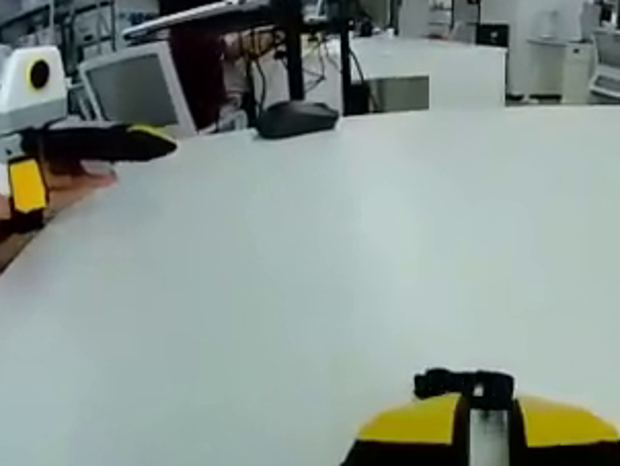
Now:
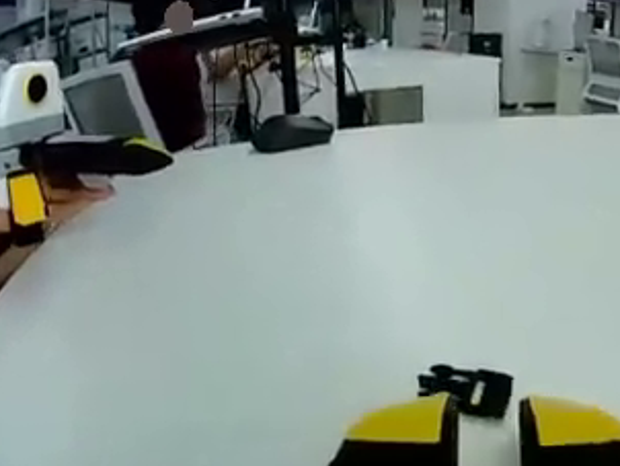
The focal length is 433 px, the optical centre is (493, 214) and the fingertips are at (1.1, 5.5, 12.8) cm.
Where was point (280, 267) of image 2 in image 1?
[290, 252]
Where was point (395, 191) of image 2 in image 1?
[406, 177]
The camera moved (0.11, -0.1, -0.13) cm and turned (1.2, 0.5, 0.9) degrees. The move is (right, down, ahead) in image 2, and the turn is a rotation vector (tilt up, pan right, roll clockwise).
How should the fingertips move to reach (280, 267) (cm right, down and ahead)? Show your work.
Match in image 1: (290, 252)
Lens distortion: too large to triangulate
Depth ≈ 22.0 cm
Right of the camera ≈ -11.9 cm
Down from the camera ≈ 3.0 cm
Offset = (right, down, depth) - fingertips = (-11.9, 3.0, 22.0) - (1.1, 5.5, 12.8) = (-13.0, -2.5, 9.2) cm
Between the fingers? no
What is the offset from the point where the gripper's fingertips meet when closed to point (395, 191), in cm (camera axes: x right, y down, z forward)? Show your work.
Match in image 1: (406, 177)
Lens distortion: small
Corrected for the turn = (406, 177) rotated by (-1.2, -0.5, -0.9) degrees = (402, 187)
Disparity in x = 402 - 395 = 7 px, too small to triangulate
Depth ≈ 33.3 cm
Right of the camera ≈ -7.7 cm
Down from the camera ≈ -1.8 cm
Offset = (right, down, depth) - fingertips = (-7.7, -1.8, 33.3) - (1.1, 5.5, 12.8) = (-8.8, -7.3, 20.5) cm
Between the fingers? no
